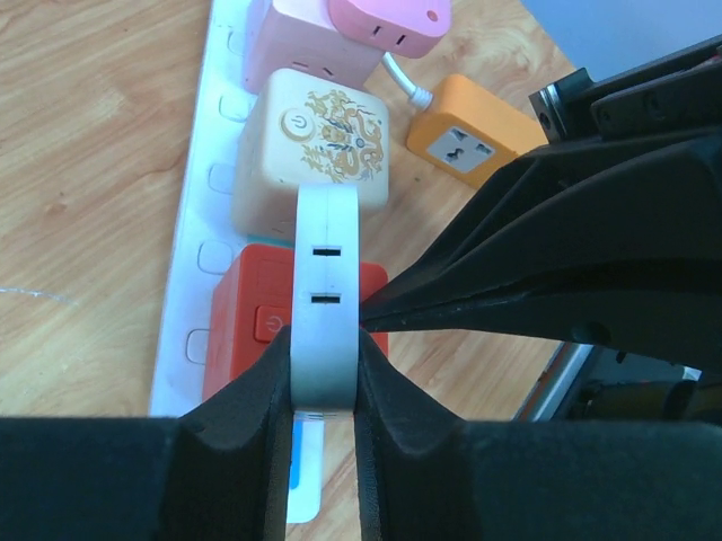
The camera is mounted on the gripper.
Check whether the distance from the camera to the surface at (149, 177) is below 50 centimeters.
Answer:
Yes.
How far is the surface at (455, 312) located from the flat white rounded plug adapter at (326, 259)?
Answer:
About 4.8 centimeters.
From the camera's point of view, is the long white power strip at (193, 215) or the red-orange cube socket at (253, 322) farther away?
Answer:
The long white power strip.
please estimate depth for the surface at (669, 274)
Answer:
About 10.5 centimeters.
